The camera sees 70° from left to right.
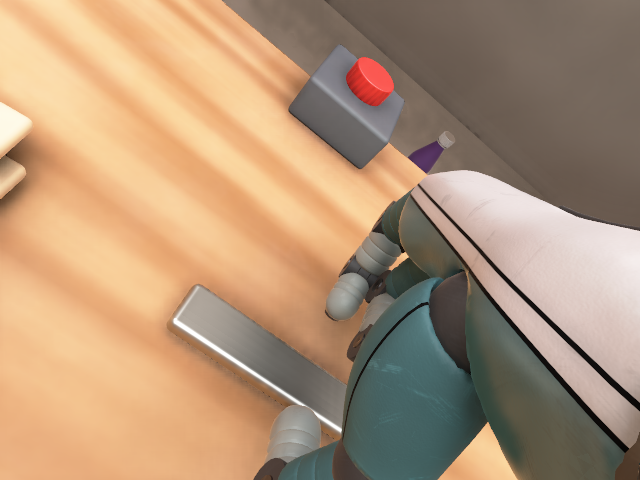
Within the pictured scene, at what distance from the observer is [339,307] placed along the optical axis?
0.18 meters

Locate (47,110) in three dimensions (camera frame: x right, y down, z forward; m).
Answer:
(-0.112, -0.053, 0.188)

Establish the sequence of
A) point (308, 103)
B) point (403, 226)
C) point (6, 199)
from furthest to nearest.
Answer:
point (308, 103), point (6, 199), point (403, 226)

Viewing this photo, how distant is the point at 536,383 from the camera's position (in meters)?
0.06

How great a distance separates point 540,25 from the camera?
111.8 cm

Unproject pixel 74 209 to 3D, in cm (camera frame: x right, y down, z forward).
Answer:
(-9.3, -1.2, 17.3)

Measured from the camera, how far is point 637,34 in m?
1.07

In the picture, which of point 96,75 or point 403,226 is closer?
point 403,226

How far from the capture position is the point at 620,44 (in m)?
1.09

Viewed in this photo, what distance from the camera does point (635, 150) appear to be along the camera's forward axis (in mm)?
1237

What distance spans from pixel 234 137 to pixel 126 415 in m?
0.15

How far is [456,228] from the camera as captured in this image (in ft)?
0.33

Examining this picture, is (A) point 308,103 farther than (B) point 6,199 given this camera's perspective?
Yes

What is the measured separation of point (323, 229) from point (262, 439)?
0.370ft

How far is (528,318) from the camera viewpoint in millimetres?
67

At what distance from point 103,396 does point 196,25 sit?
219 mm

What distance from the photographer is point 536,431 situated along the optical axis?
0.204ft

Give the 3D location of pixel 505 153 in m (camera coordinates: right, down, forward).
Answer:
(0.552, -0.257, 1.356)

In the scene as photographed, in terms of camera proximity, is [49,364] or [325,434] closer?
[49,364]

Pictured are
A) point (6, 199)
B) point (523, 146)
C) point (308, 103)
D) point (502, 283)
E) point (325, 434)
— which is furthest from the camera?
point (523, 146)

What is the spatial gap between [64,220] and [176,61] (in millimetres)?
120

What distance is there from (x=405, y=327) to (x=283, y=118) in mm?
210

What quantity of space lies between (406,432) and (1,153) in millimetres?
146
